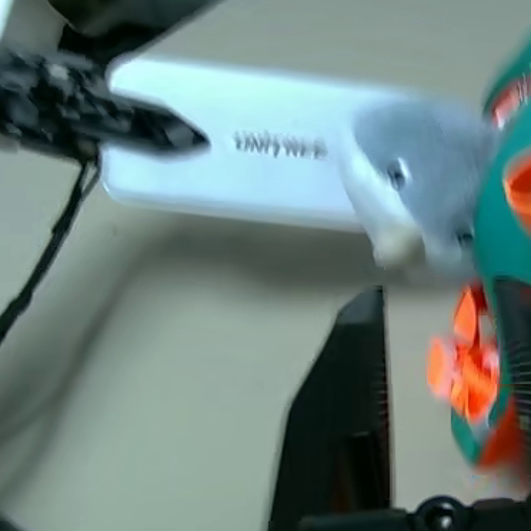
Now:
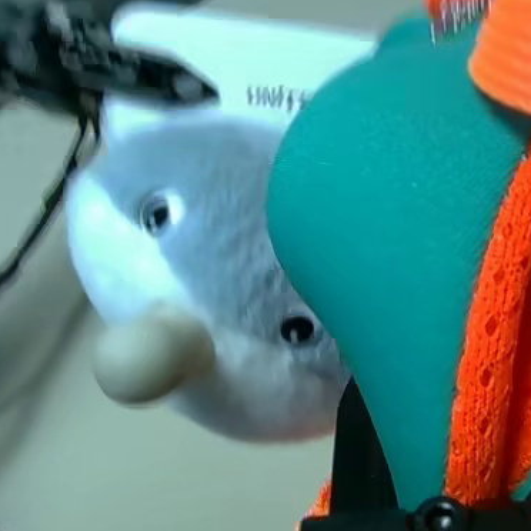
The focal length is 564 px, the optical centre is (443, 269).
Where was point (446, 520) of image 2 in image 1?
on the gripper
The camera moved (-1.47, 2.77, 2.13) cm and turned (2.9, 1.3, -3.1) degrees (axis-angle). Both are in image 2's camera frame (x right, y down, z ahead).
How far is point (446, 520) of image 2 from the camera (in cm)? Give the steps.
Same point in image 1: it moves with the camera, so can't triangulate
Depth ≈ 7.0 cm
